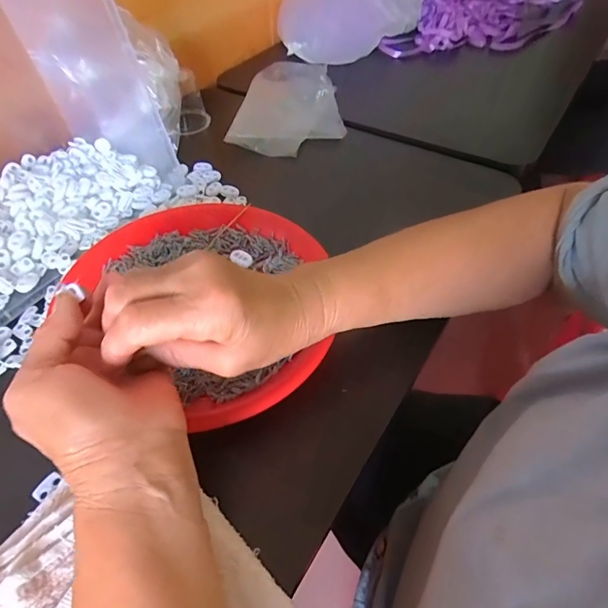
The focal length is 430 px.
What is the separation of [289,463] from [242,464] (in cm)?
3.4

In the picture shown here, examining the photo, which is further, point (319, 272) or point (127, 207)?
point (127, 207)

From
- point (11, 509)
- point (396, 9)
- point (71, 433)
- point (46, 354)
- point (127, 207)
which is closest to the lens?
point (71, 433)

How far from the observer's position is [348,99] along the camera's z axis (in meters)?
0.874

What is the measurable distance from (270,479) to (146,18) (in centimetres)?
71.6

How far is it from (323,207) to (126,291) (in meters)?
0.407

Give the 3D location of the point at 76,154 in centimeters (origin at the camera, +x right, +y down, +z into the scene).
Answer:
(-25.9, -17.0, 49.4)

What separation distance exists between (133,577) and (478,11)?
1.029 metres

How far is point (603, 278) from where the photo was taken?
26.5 centimetres

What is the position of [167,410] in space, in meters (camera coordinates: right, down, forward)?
(-0.075, 0.059, 0.239)

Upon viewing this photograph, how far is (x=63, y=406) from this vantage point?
8.21 inches

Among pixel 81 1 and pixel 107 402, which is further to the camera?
pixel 81 1

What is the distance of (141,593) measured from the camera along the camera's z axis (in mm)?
179

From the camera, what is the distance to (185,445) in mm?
230

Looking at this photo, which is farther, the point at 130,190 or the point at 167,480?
the point at 130,190

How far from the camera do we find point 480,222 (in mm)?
334

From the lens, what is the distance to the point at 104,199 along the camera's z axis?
1.502 feet

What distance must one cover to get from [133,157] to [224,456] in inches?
13.65

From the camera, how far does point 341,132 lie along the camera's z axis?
0.562 metres

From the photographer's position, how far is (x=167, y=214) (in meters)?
0.432

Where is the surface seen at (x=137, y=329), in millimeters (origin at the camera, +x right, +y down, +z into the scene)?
(-86, 13, 223)

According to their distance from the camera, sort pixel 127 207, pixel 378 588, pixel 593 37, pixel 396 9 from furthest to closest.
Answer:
pixel 593 37
pixel 396 9
pixel 127 207
pixel 378 588

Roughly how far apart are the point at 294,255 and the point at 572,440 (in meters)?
0.255
